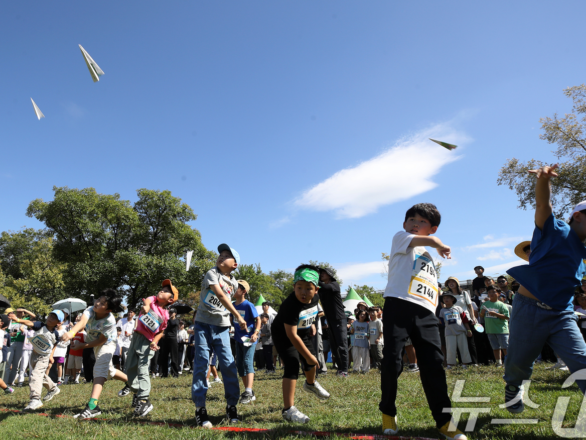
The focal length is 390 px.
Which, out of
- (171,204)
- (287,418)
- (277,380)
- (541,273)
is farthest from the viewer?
(171,204)

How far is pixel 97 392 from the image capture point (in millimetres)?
5300

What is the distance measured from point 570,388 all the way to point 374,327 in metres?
7.02

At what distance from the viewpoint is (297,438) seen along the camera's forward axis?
3.46m

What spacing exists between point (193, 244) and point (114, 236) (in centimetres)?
651

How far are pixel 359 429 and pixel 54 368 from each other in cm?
1296

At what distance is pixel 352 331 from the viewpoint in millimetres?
14369

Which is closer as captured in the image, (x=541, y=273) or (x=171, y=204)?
(x=541, y=273)

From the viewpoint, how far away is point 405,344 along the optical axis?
336 centimetres

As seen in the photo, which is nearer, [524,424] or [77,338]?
[524,424]

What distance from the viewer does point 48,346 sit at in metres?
7.03

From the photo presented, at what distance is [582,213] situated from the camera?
3190 mm

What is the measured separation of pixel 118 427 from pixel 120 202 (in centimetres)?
3250

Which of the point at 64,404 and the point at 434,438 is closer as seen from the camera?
the point at 434,438

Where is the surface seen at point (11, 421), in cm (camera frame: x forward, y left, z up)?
(512, 372, -265)

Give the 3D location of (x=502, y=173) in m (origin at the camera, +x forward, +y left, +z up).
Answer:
(26.05, -13.98, 3.12)

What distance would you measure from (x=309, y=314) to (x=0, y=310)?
47065 millimetres

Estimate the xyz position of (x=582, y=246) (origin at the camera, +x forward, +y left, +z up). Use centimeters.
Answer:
(310, -229, -21)

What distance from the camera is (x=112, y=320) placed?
6046 mm

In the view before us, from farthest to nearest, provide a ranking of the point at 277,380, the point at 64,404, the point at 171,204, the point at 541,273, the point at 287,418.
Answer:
1. the point at 171,204
2. the point at 277,380
3. the point at 64,404
4. the point at 287,418
5. the point at 541,273

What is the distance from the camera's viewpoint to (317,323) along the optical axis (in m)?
10.2

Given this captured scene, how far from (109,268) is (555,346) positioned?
3139 cm

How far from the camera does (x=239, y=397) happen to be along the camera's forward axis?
452 centimetres
